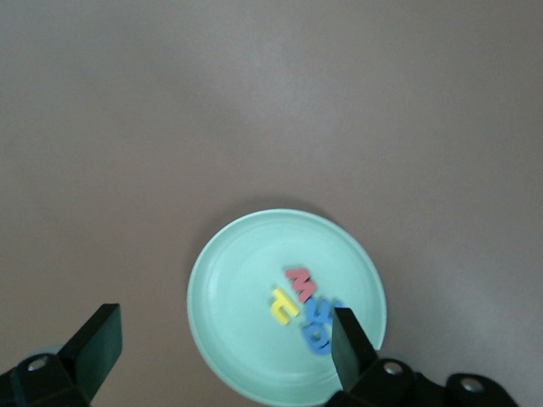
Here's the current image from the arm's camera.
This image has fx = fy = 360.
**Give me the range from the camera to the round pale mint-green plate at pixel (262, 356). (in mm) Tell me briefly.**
Somewhere near 381 mm.

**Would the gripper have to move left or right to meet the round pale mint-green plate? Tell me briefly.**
Easy: right.

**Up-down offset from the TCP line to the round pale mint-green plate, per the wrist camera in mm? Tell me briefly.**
Nudge it 135 mm down.

